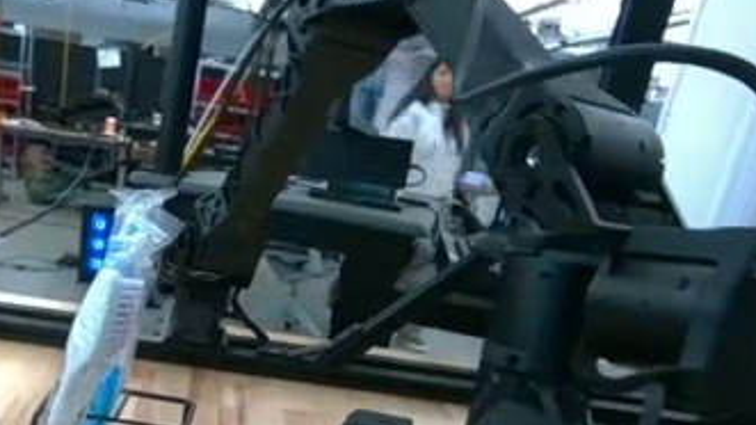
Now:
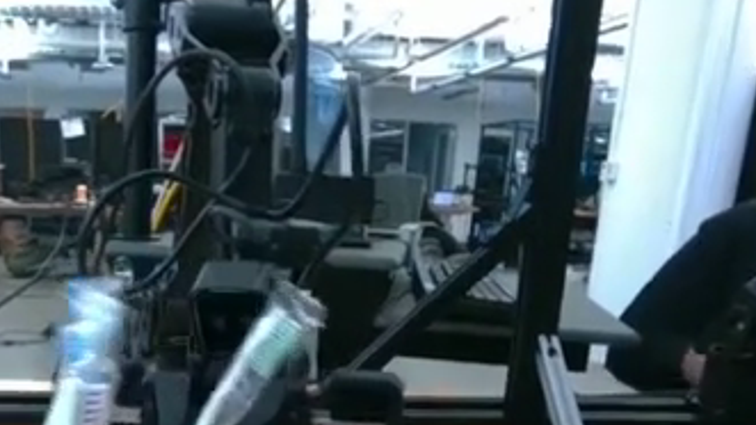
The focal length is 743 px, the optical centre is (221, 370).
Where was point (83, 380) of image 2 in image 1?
[120, 273]
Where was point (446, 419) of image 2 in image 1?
[454, 388]
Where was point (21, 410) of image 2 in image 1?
[38, 324]
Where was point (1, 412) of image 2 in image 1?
[18, 324]
